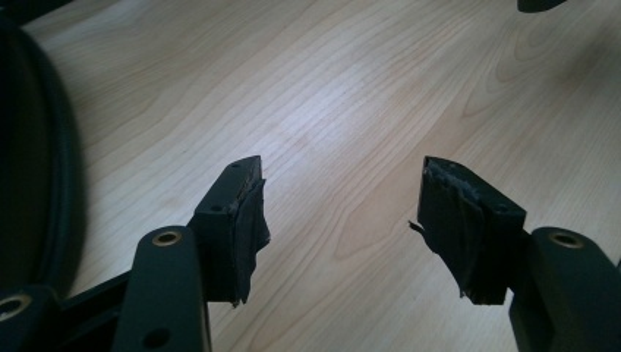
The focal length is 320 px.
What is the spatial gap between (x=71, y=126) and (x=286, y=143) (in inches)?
4.33

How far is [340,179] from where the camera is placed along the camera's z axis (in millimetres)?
177

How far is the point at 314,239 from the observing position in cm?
16.4

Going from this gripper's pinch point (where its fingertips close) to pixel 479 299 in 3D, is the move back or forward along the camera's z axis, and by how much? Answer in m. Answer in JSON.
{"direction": "back", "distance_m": 0.036}

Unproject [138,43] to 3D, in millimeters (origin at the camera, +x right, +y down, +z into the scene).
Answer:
(-100, -77, 183)

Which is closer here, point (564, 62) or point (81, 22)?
point (81, 22)

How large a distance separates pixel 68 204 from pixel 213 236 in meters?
0.117

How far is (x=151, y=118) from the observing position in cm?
16.9

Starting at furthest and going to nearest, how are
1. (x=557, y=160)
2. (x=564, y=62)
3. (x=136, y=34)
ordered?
(x=564, y=62), (x=557, y=160), (x=136, y=34)

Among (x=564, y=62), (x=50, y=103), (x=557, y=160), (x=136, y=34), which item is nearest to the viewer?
(x=50, y=103)

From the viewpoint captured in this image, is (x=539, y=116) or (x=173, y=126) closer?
(x=173, y=126)

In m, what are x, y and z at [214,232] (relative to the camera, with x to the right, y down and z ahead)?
(-0.022, 0.013, 0.072)

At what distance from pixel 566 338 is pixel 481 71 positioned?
0.704 ft

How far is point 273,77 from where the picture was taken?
0.627 feet

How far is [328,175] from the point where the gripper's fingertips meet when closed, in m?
0.065

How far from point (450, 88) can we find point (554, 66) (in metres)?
0.097

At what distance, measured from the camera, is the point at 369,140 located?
0.189 meters

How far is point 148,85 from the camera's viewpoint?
6.89 inches

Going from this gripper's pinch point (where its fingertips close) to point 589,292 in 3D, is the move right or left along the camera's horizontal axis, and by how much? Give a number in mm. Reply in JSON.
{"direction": "right", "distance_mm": 37}

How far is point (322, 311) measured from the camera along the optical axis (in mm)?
154

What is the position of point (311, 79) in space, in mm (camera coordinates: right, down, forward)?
(0, -59, 195)

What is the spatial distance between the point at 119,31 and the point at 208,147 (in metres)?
0.089

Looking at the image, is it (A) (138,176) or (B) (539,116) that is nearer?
(A) (138,176)

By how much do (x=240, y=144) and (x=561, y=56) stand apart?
25.3 cm

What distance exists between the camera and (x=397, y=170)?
18.5 centimetres

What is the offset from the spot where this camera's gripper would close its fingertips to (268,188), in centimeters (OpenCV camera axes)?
(-3.2, 0.4, 5.7)

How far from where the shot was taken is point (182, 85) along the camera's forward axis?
179 mm
